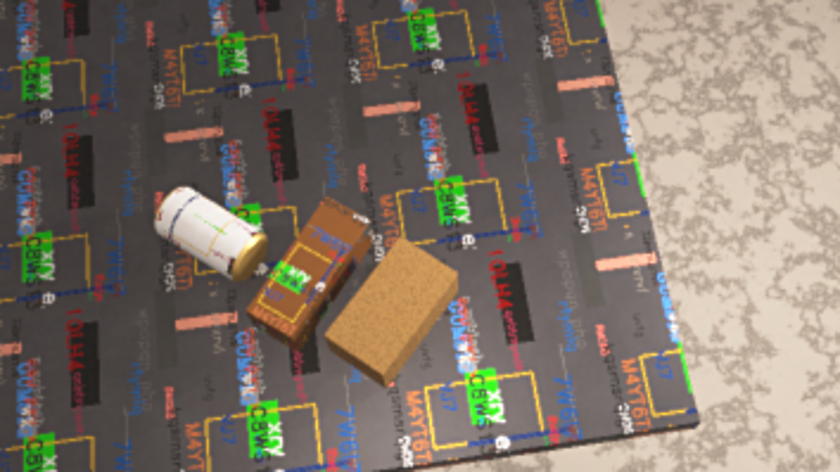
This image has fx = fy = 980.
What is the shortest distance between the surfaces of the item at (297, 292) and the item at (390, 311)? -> Roughly 3.0 cm
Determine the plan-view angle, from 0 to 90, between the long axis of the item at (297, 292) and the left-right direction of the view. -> Roughly 59 deg
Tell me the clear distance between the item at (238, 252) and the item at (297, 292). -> Roughly 3.8 cm
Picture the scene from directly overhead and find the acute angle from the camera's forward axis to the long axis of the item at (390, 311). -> Roughly 40 deg
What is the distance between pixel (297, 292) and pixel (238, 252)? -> Roughly 8.5 cm
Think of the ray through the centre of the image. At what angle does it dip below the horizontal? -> Roughly 66 deg
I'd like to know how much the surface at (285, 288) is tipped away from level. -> Roughly 0 deg
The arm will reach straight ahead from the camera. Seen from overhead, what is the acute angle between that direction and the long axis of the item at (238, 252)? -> Roughly 52 deg
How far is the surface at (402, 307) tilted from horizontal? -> Roughly 0 deg
